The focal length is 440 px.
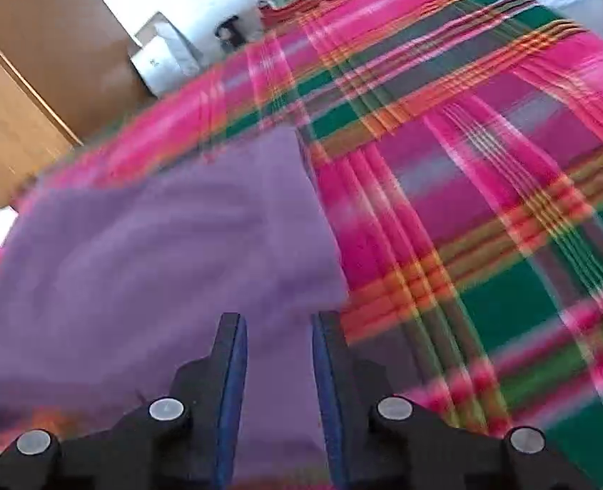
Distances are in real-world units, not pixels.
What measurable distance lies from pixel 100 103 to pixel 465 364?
130.3 centimetres

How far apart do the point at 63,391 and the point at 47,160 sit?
1.171 m

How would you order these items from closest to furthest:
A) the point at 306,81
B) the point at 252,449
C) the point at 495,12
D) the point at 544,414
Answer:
the point at 544,414 → the point at 252,449 → the point at 495,12 → the point at 306,81

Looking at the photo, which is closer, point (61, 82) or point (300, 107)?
point (300, 107)

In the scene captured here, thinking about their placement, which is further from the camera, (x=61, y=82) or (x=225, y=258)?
(x=61, y=82)

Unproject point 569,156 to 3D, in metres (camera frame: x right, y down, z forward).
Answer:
(0.138, -0.042, 0.191)

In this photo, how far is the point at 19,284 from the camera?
0.751ft

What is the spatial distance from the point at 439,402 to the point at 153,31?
1.474m

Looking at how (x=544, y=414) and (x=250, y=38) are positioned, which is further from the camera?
(x=250, y=38)

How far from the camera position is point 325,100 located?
0.334m

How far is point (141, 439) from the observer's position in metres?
0.069

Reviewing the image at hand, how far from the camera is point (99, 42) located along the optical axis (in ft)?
3.966

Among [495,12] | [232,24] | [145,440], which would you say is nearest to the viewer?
[145,440]

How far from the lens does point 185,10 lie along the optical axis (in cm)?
128.8

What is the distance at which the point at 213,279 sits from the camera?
179mm

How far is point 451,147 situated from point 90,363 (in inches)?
8.60

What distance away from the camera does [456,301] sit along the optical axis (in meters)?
0.182

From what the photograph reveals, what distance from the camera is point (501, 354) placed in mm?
158

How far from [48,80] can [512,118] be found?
1.182 metres

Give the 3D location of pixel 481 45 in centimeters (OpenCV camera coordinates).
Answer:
(13.6, -14.6, 28.3)

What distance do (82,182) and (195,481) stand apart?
50.8cm

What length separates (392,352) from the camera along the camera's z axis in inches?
7.20

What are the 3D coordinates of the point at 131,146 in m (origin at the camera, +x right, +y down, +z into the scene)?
(-0.199, -0.114, 0.478)
